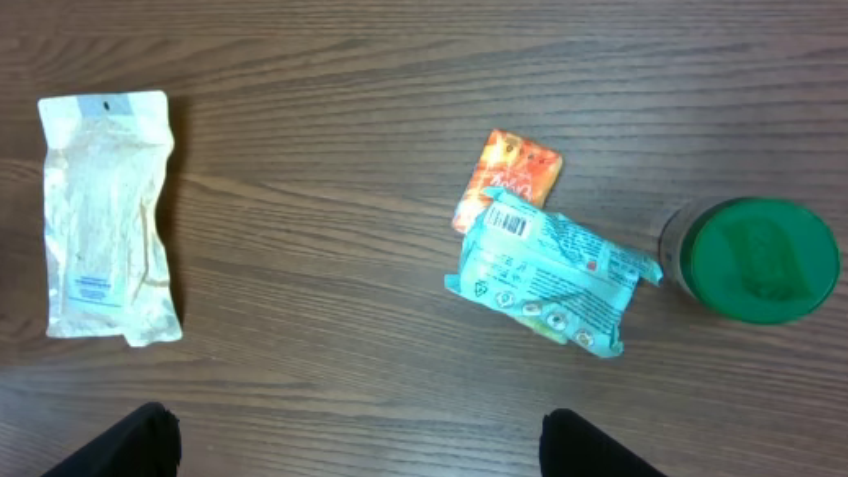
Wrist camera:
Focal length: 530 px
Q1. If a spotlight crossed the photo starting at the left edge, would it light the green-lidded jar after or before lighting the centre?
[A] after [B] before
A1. A

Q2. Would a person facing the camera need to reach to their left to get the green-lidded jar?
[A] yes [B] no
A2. A

